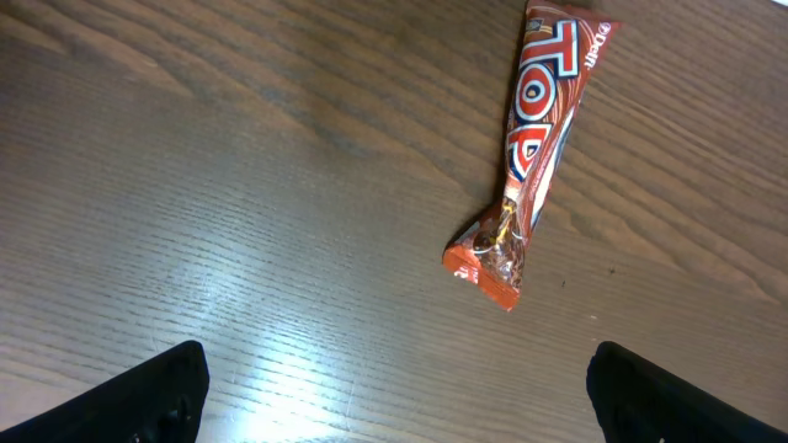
**Question:** Determine the axial distance between the fingertips and the brown-and-red snack bar.
**Answer:** 0.167 meters more.

**Question:** Tool frame: the brown-and-red snack bar's up/down offset from the tool axis?
**Answer:** Just 0.069 meters up.

**Question:** Could you work out how far sideways the hand needs to shift to line up with the brown-and-red snack bar?
**Answer:** 0.092 meters to the right, approximately.

